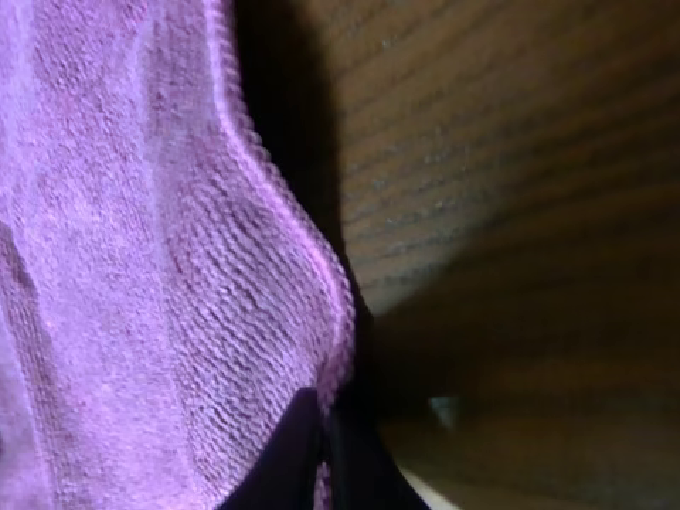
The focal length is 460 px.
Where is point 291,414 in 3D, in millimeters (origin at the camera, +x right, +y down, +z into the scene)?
(-8, 27, 78)

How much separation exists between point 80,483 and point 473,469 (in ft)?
0.553

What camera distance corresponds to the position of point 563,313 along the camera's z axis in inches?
2.60

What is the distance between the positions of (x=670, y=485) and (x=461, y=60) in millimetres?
65

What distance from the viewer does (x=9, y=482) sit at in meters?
0.207

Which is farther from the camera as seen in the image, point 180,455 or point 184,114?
point 180,455

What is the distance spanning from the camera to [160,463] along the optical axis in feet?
0.470

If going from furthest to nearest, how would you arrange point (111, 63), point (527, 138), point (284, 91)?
point (111, 63)
point (284, 91)
point (527, 138)

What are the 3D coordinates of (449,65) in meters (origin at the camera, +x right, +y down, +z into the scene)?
(0.016, -0.028, 0.067)

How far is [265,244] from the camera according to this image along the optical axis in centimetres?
9.6

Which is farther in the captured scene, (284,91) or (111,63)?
(111,63)

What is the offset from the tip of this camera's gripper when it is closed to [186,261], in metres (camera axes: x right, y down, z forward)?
(-0.035, -0.033, 0.018)

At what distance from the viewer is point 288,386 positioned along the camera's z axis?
10.1cm

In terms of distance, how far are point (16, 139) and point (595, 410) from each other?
0.602ft

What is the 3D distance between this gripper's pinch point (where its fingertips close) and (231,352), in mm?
30

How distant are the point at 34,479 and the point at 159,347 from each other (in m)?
0.133

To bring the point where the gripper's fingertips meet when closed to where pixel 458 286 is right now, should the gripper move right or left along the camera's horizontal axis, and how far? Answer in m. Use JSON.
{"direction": "right", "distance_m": 0.022}

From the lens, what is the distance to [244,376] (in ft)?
0.358

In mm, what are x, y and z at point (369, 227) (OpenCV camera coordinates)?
(5, -5, 82)

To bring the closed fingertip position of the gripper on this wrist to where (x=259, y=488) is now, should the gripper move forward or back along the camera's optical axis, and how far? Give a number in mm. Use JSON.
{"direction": "back", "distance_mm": 38}

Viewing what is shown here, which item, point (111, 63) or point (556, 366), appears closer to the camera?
point (556, 366)

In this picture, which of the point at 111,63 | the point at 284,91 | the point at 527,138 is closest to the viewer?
the point at 527,138

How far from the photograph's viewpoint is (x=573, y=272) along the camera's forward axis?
0.064 meters

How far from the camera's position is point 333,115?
3.20 inches

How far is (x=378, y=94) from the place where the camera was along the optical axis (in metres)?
0.075

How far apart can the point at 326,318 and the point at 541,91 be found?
54 mm

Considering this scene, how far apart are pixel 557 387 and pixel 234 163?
0.071 metres
